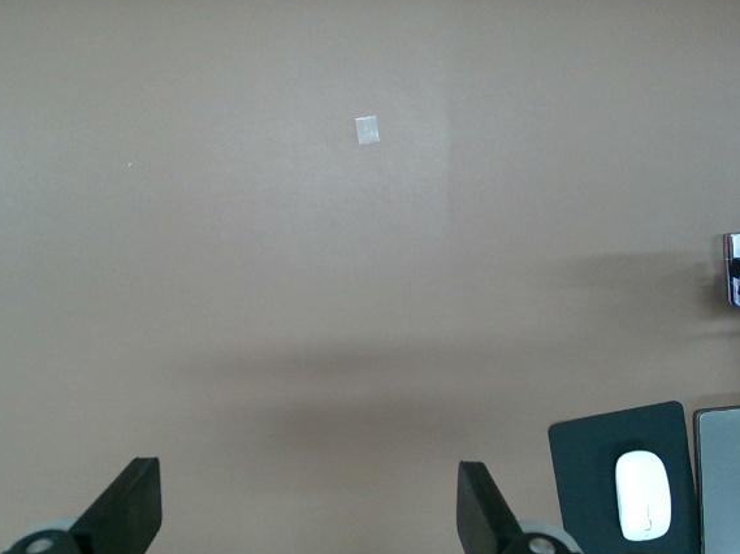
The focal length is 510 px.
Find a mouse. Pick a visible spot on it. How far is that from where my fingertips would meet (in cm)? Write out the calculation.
Where the fingertips would meet: pixel (310, 471), depth ≈ 16.4 cm
Mouse: pixel (643, 487), depth ≈ 58.9 cm
Forward = object depth - fingertip depth = 58.9 - 16.4 = 42.5 cm
Right of the fingertips ≈ 36.5 cm
Down from the fingertips ≈ 18.1 cm
Straight-line distance = √(forward² + right² + down²) = √(42.5² + 36.5² + 18.1²) = 58.9 cm
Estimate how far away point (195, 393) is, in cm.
60.8
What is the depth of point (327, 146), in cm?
57.5
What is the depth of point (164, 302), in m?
0.598
